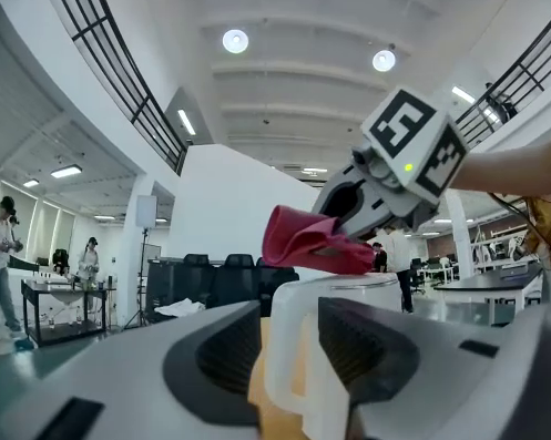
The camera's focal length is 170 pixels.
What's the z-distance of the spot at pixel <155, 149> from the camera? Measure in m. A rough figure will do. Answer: 2.8 meters
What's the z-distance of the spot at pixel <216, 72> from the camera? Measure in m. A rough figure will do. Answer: 3.7 meters
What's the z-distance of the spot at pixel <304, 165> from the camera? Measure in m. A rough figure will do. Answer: 6.7 meters
